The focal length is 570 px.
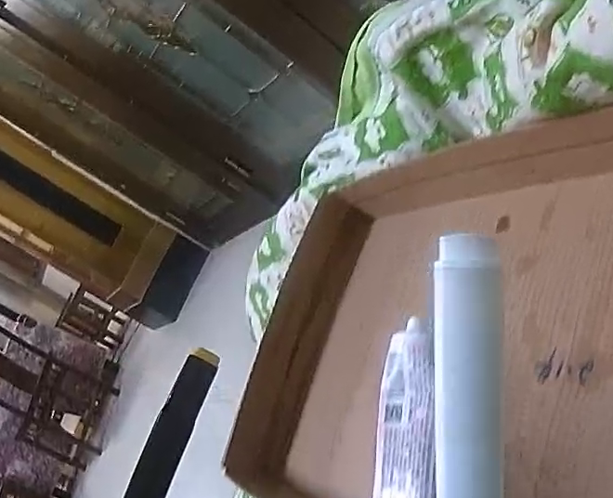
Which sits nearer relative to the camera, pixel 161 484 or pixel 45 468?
pixel 161 484

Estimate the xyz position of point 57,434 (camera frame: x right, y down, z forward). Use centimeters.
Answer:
(-154.7, 96.9, 308.3)

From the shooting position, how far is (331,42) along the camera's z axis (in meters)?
1.450

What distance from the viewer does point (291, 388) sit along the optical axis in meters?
0.371

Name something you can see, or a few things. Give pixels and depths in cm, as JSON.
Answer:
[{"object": "white tube", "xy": [405, 419], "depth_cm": 26.0}, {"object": "shallow cardboard tray", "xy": [565, 139], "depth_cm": 25.1}, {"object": "white pen", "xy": [467, 400], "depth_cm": 9.7}]

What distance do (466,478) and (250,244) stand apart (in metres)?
2.382

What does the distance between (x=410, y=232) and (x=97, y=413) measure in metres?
3.304

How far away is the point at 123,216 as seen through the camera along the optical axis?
2.866m

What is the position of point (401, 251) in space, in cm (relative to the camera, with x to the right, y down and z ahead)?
(6.0, 0.1, 36.0)

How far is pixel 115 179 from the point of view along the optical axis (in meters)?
2.716

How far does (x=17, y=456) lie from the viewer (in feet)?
9.736

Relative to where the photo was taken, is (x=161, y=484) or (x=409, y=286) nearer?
(x=161, y=484)

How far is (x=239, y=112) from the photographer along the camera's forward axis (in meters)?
1.896

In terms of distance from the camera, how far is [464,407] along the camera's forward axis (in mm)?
97

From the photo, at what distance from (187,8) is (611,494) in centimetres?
165.1

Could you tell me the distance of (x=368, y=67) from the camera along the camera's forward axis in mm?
375

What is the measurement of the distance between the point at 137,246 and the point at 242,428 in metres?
2.681

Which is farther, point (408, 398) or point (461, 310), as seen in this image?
point (408, 398)
